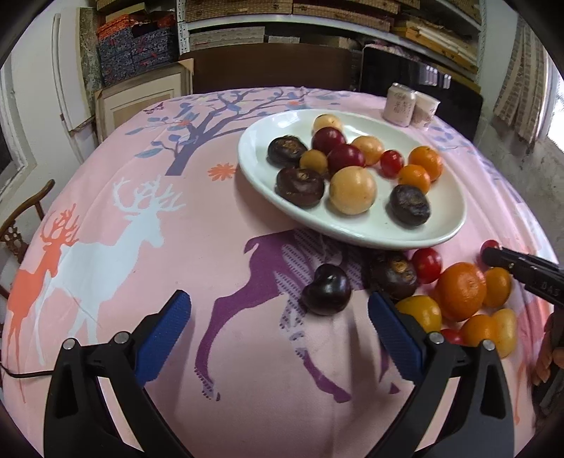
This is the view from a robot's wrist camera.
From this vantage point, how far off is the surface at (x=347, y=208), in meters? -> roughly 0.16 m
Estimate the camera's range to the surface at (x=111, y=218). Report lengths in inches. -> roughly 7 in
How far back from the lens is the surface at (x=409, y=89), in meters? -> roughly 0.32 m
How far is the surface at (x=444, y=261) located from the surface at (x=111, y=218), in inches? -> roughly 13 in
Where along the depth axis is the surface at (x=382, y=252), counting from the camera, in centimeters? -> roughly 15 cm
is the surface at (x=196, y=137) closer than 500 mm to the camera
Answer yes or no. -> yes
